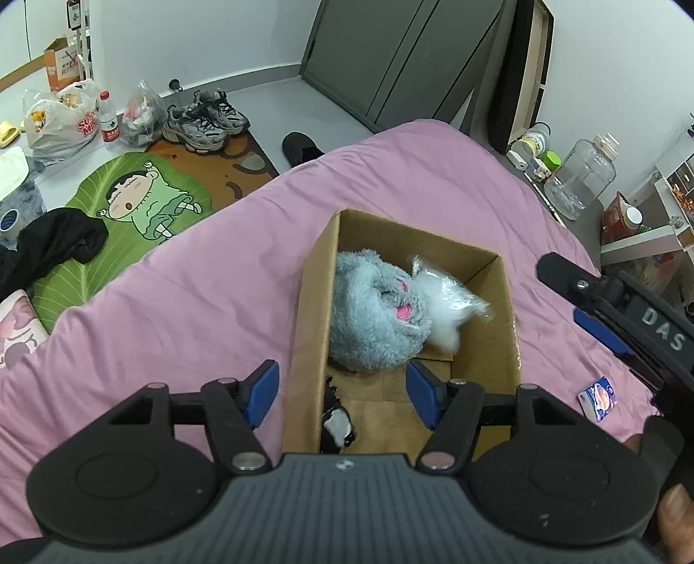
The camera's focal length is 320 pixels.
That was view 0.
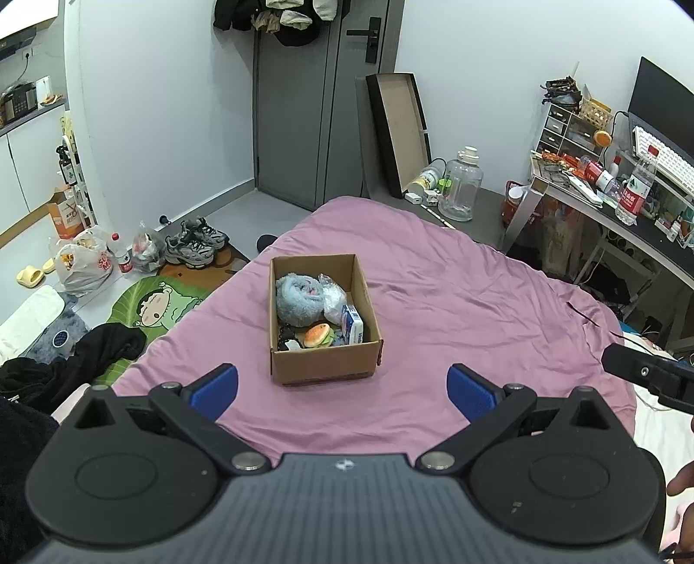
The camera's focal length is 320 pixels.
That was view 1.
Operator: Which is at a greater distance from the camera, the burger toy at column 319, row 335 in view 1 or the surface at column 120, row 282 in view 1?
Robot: The surface at column 120, row 282 in view 1
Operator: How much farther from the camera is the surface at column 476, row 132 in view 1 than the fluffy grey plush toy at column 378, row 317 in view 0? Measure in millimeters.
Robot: 806 millimetres
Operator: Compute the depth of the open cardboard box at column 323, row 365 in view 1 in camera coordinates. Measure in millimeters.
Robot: 437 millimetres
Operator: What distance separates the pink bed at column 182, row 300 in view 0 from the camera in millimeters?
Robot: 246 millimetres
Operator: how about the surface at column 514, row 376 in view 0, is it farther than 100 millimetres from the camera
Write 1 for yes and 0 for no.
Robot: 1
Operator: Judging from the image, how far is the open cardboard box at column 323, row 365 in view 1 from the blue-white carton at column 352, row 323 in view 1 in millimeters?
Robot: 75 millimetres
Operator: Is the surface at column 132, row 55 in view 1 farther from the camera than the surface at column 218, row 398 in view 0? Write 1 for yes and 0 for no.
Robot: 1
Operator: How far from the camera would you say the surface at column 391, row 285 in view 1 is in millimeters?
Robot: 627 millimetres
